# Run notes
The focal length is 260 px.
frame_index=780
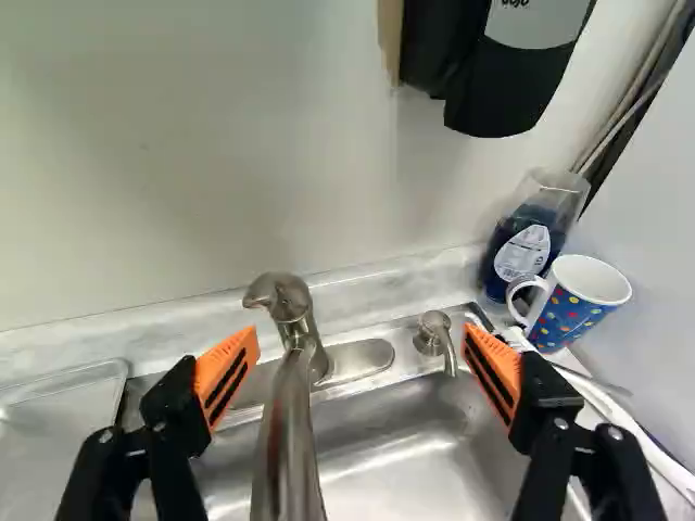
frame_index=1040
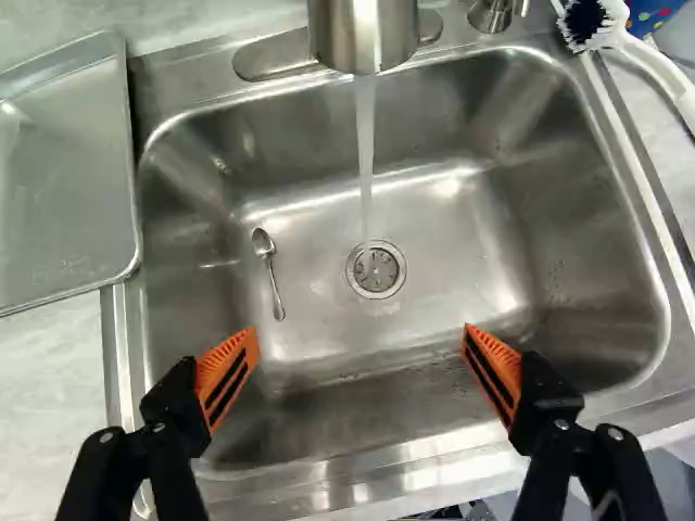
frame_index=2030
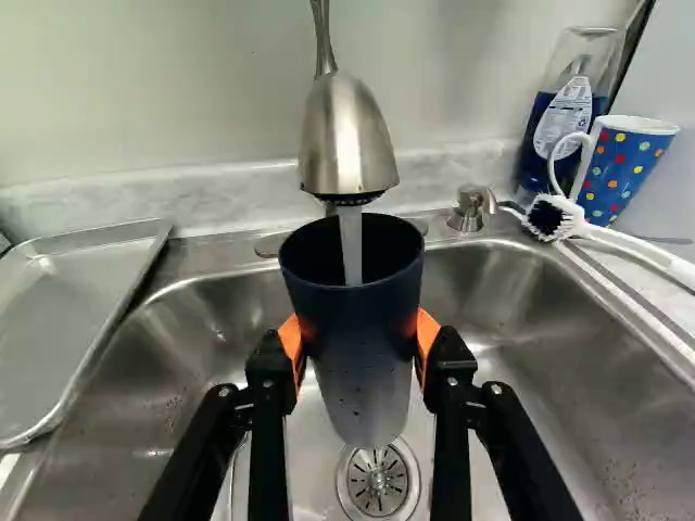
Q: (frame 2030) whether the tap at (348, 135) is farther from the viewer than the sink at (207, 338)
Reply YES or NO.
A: NO
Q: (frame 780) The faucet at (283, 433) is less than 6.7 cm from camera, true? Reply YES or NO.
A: NO
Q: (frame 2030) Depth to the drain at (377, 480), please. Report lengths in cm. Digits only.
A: 34.3
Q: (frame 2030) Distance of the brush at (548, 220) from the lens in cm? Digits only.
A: 34.9
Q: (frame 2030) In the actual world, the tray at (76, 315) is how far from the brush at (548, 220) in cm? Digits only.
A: 59.2
